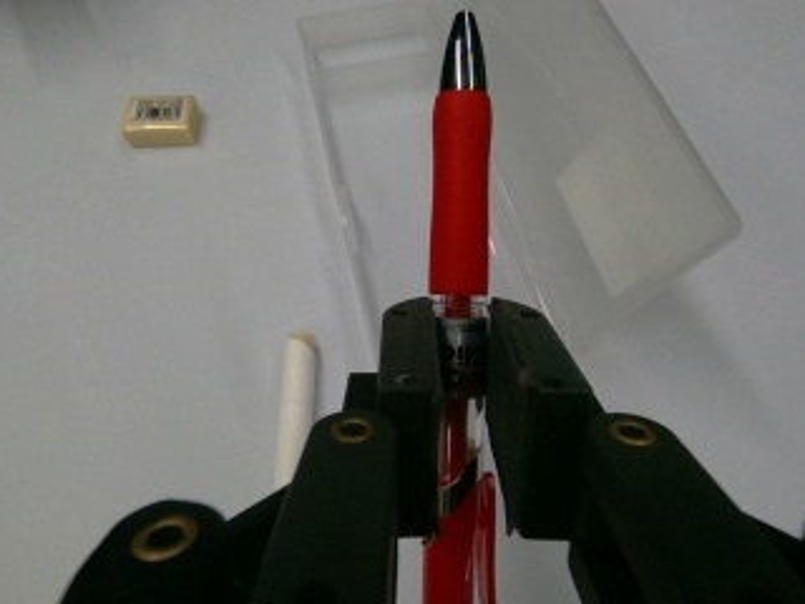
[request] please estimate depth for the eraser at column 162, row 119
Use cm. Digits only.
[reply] 25.8
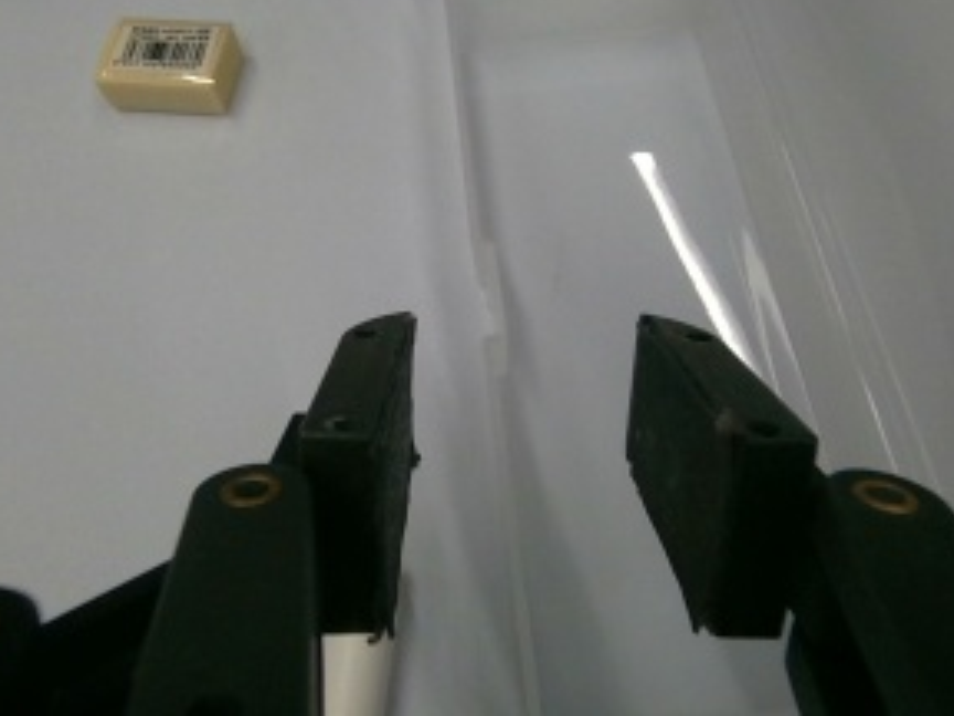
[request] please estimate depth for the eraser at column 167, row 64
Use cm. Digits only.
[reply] 18.4
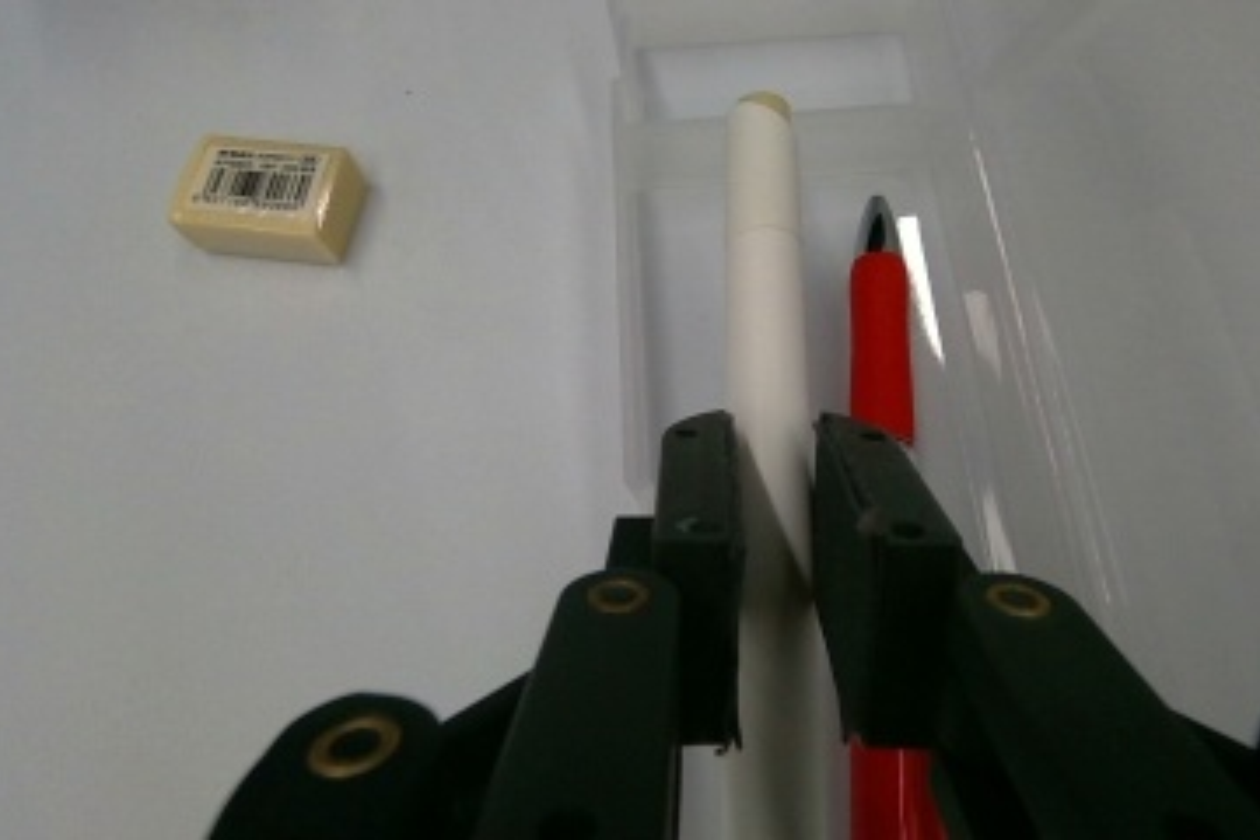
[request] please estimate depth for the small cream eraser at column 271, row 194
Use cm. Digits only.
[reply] 15.4
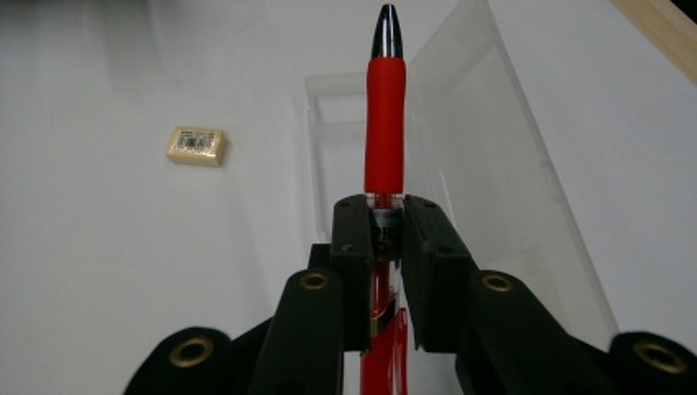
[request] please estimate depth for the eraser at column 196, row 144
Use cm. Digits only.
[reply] 22.8
